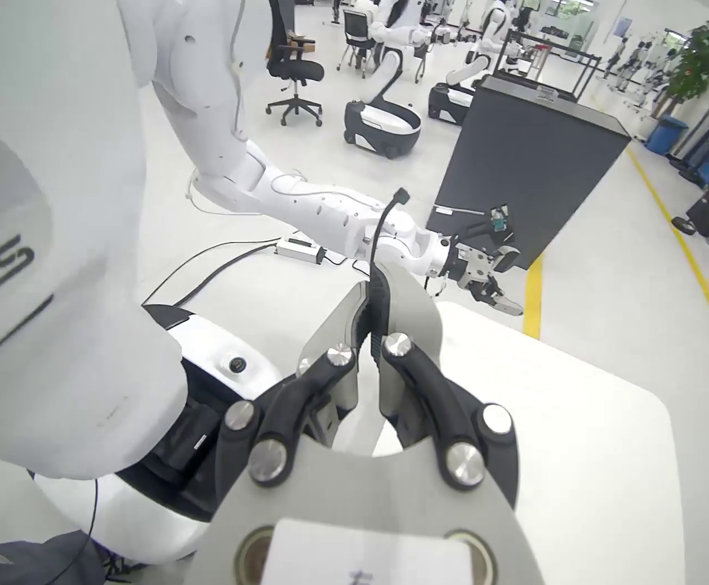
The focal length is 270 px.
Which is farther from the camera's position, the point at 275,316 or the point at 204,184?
the point at 275,316

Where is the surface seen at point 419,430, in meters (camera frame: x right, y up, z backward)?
(0.019, -0.039, -0.077)

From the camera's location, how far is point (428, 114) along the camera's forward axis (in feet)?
10.882

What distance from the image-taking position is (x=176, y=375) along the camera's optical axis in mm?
400

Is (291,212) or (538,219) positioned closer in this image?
(291,212)

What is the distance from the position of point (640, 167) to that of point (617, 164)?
1.298 feet

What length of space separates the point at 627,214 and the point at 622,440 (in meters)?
3.084

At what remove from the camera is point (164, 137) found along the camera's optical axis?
231.4cm

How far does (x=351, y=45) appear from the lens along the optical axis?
346.5 centimetres

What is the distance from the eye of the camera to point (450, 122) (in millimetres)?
3325

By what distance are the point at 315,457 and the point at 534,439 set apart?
23.87 inches

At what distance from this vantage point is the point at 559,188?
1305 millimetres

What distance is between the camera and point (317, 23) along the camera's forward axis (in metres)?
4.271

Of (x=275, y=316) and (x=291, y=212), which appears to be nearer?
(x=291, y=212)

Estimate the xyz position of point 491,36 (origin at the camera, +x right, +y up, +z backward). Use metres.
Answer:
(1.337, 2.486, -2.337)

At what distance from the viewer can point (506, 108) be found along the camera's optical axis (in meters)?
1.165

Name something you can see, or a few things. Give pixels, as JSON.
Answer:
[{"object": "black zip tie", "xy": [374, 242]}]

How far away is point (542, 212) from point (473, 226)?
4.537 feet
